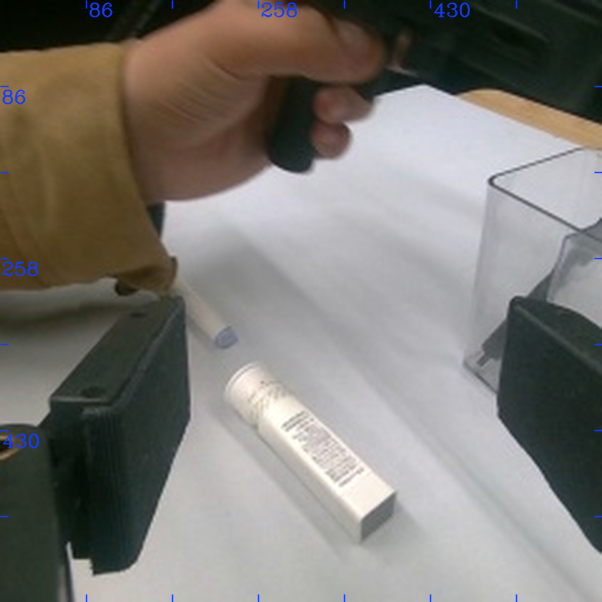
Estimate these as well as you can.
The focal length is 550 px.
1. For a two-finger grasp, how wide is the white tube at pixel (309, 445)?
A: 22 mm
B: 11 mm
A
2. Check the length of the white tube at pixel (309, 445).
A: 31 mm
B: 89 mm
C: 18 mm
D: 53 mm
B
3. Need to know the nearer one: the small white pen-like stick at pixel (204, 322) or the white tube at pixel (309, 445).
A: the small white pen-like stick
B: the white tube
B
